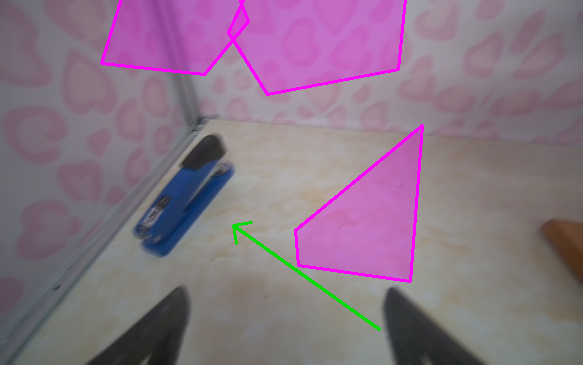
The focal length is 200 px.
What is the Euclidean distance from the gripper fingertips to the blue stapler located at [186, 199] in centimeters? Around 18.6 cm.
